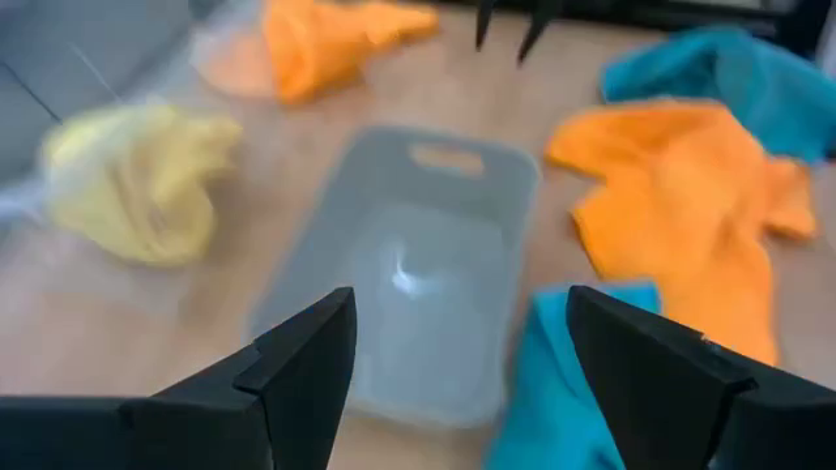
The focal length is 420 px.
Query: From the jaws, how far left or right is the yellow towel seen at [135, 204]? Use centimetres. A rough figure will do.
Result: Left: 22 cm
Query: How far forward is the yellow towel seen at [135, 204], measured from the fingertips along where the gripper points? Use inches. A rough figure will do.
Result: 8 in
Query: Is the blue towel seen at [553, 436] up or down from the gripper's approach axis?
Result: Down
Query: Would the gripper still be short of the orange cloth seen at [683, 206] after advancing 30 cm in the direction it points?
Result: No
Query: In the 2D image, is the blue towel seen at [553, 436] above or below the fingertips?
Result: Below
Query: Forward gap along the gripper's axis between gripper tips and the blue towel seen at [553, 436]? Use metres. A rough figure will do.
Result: 0.08 m
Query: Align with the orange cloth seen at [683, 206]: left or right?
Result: Right
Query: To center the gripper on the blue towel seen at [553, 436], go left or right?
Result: Right
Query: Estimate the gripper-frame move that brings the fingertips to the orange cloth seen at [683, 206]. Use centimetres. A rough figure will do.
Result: Right: 19 cm / down: 3 cm / forward: 22 cm
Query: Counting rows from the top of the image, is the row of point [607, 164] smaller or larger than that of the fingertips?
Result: Smaller
